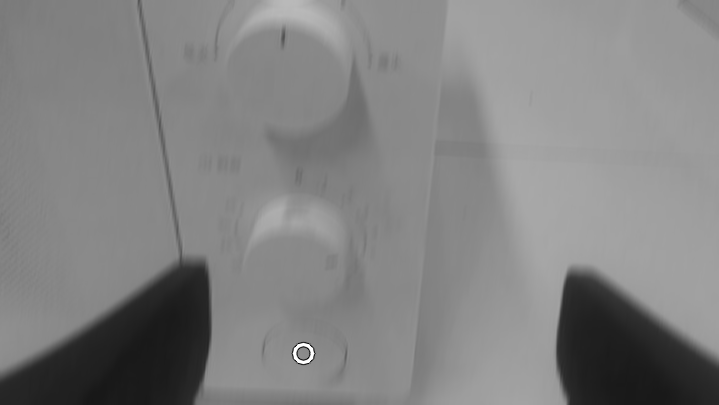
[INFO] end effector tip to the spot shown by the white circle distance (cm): 15
